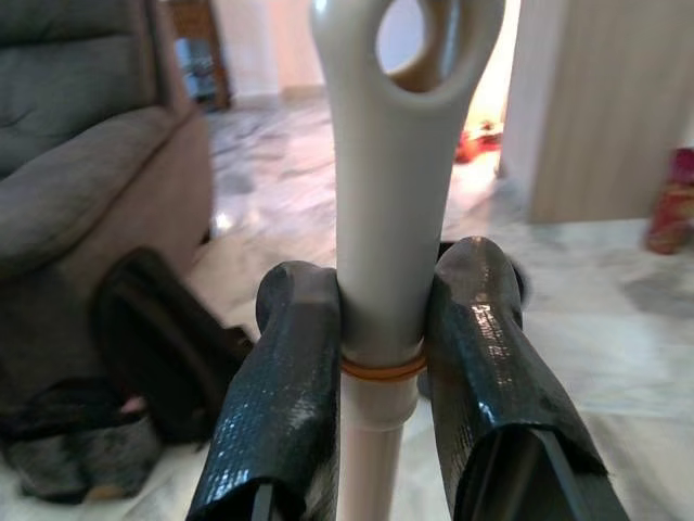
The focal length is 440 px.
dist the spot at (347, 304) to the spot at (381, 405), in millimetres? It comes to 29 mm.
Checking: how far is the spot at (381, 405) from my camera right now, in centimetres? Roughly 10.1 cm.
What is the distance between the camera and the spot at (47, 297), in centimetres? 80.6 cm, roughly.
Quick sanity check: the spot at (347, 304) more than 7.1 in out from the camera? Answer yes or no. No.
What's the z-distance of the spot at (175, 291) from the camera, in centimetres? 94.8 cm, roughly.
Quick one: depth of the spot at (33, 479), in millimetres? The spot at (33, 479) sits about 804 mm away.
